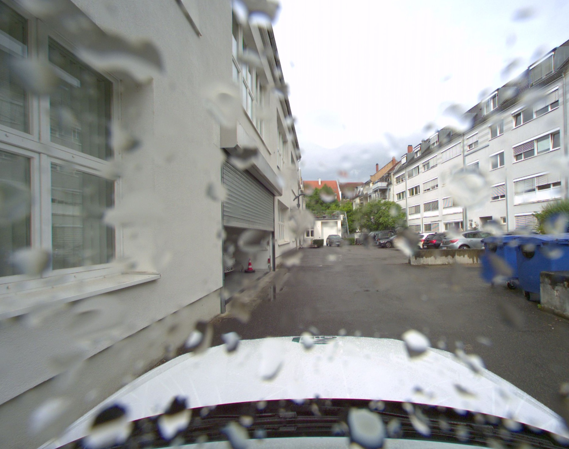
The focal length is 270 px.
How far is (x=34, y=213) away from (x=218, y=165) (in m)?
3.23

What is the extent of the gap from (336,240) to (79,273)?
3186 cm

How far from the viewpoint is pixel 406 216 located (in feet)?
151

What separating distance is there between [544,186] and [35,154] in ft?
113

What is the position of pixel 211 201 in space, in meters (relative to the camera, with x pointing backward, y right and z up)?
(-5.06, -1.27, 0.41)

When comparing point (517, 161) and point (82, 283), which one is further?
point (517, 161)

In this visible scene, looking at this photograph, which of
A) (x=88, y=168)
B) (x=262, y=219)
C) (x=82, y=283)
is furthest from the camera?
(x=262, y=219)

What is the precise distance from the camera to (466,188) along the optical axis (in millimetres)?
29392

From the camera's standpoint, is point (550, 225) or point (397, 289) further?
point (550, 225)

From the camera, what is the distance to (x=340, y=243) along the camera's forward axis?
33468mm

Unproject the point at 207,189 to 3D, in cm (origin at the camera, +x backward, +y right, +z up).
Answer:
(-490, -130, 60)

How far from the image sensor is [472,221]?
27906mm

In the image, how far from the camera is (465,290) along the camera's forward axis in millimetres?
6153

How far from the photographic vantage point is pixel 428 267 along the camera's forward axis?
34.5ft

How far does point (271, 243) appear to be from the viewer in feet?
38.6

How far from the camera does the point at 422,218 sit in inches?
1560

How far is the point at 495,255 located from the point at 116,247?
8.06 m

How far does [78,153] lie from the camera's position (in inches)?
113

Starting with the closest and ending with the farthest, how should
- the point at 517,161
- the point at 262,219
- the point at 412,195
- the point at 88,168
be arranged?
the point at 88,168 → the point at 262,219 → the point at 517,161 → the point at 412,195

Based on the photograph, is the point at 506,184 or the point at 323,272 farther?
the point at 506,184

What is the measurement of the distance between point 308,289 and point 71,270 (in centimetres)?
555

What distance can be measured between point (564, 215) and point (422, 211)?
87.5 feet

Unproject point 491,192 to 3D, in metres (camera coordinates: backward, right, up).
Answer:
(-25.63, 20.82, 3.16)
